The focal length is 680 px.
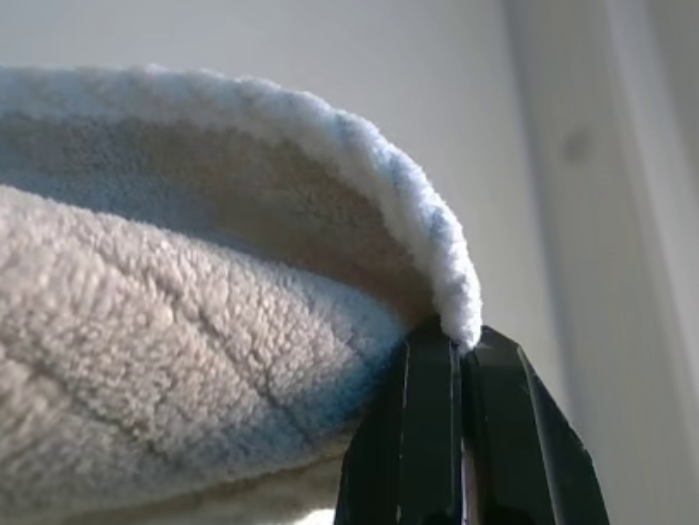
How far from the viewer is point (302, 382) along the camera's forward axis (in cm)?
11.0

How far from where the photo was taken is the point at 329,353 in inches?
4.38

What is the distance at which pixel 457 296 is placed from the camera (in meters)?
0.108

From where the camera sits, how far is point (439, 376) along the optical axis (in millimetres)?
98

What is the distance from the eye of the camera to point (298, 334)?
10.9 cm

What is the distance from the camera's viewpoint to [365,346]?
11.3 cm

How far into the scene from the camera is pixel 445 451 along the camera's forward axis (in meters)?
0.083

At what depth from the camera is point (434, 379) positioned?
0.318 feet
